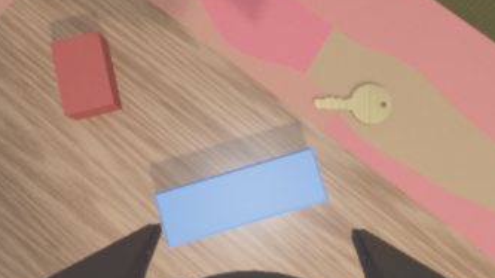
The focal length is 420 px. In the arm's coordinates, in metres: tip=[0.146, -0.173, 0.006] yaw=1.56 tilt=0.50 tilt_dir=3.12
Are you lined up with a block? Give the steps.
Block: pixel (240, 196)
Where the gripper would land: (256, 217)
Gap right in the image ≈ -0.009 m
Gap up in the image ≈ 0.012 m
Image right, in the arm's axes = (cos(yaw), sin(yaw)) = (cos(1.56), sin(1.56)) = (0.011, 1.000)
Image up, in the arm's axes = (-sin(yaw), cos(yaw)) = (-1.000, 0.011)
Move = gap right * image right + gap up * image up = -0.009 * (0.011, 1.000) + 0.012 * (-1.000, 0.011) = (-0.012, -0.009) m
New position = tip + move = (0.146, -0.173) + (-0.012, -0.009) = (0.134, -0.182) m
Length of the move = sqrt((-0.012)^2 + (-0.009)^2) = 0.015 m
Lined up (within 0.02 m)? 0.015 < 0.02, so yes
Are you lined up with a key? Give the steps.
Key: pixel (361, 104)
Where the gripper would land: (256, 217)
Gap right in the image ≈ 0.066 m
Gap up in the image ≈ 0.073 m
Image right, in the arm's axes = (cos(yaw), sin(yaw)) = (cos(1.56), sin(1.56)) = (0.011, 1.000)
Image up, in the arm's axes = (-sin(yaw), cos(yaw)) = (-1.000, 0.011)
Move = gap right * image right + gap up * image up = 0.066 * (0.011, 1.000) + 0.073 * (-1.000, 0.011) = (-0.072, 0.067) m
New position = tip + move = (0.146, -0.173) + (-0.072, 0.067) = (0.074, -0.106) m
Length of the move = sqrt((-0.072)^2 + 0.067^2) = 0.098 m
Lined up (within 0.02 m)? 0.098 >= 0.02, so no
